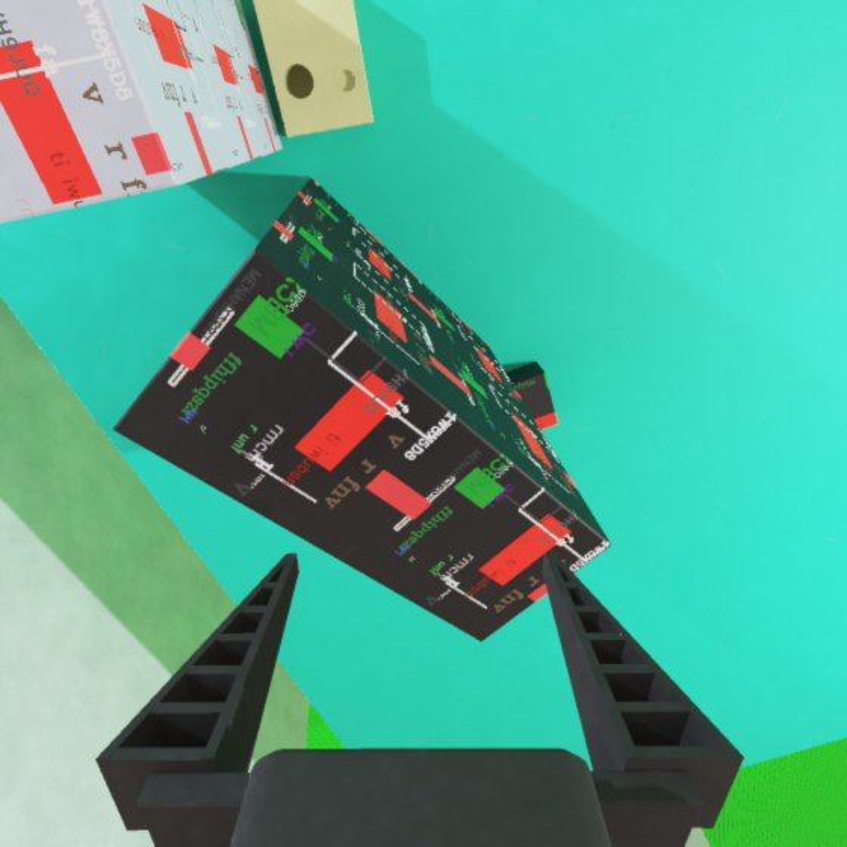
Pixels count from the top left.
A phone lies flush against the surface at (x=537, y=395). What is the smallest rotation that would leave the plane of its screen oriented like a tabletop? 0 deg
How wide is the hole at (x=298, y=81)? 17 millimeters
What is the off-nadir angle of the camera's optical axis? 31 deg
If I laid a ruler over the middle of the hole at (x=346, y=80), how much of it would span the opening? 11 millimeters
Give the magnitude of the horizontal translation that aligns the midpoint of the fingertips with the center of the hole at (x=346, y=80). 143 millimeters
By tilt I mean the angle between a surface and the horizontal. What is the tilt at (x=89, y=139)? 0 deg
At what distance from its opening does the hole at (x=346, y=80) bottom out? 3 millimeters
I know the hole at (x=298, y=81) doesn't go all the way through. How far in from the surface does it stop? 22 millimeters
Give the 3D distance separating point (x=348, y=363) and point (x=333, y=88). 225 millimeters
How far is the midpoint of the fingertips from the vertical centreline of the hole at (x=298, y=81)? 148 millimeters
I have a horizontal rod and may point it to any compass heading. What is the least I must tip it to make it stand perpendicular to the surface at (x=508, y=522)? 90 deg
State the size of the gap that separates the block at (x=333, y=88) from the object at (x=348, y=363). 25 millimeters
